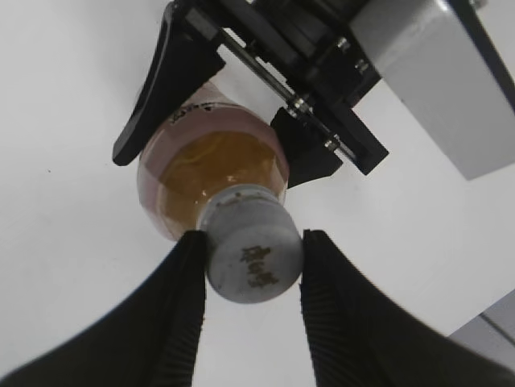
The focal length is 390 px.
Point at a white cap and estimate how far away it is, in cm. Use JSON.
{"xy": [256, 255], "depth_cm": 10.6}
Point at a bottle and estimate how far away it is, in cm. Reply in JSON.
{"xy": [213, 171], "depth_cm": 13.5}
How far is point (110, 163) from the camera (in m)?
0.306
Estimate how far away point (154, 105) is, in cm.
15.7
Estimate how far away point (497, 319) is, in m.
0.557
